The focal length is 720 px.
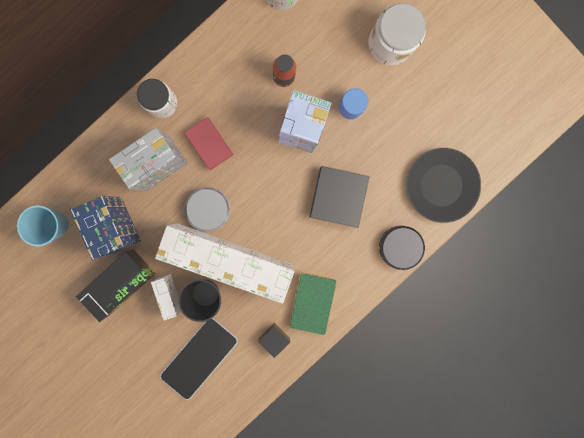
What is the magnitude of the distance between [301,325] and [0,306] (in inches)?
23.07

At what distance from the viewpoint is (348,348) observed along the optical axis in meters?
2.366

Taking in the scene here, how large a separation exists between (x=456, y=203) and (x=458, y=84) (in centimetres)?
23.4

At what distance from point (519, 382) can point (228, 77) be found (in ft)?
5.072

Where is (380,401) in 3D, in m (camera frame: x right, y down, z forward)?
(0.290, 0.599, 2.371)

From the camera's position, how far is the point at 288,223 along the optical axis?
1.409 m

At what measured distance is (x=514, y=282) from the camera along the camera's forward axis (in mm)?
2376

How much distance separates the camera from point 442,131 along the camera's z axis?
4.638ft

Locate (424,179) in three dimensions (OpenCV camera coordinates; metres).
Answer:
(0.259, -0.077, 1.410)

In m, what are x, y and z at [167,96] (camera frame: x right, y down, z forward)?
(-0.223, -0.220, 1.287)

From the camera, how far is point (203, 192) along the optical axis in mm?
1369

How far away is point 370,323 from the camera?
7.763ft

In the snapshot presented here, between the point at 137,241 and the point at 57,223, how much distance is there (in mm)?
152

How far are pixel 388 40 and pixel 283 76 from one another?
19.8 cm

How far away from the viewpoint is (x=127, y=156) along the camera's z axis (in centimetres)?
122.6

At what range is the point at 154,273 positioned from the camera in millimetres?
1392

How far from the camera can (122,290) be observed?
132.7cm

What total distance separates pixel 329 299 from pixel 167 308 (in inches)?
12.15
